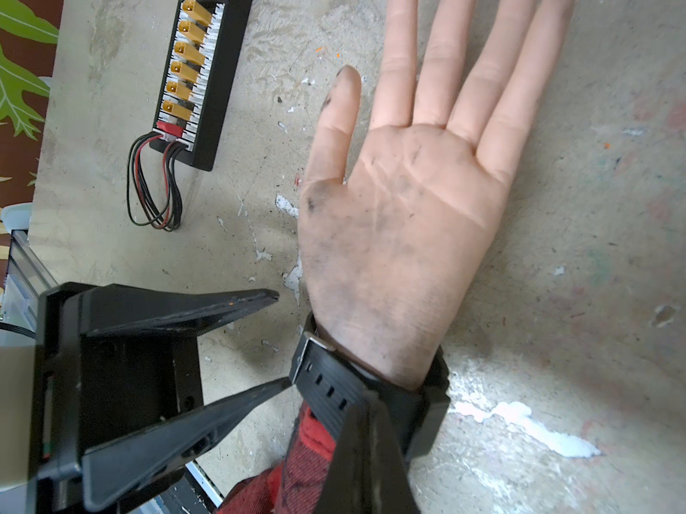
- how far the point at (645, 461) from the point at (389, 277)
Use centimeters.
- 12.6 cm
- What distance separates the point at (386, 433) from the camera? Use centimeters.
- 7.8 cm
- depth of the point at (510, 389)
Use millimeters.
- 135 mm
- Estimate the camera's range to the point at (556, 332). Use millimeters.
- 125 mm
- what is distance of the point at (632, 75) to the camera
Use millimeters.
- 112 mm
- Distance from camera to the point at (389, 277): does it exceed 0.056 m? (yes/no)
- yes
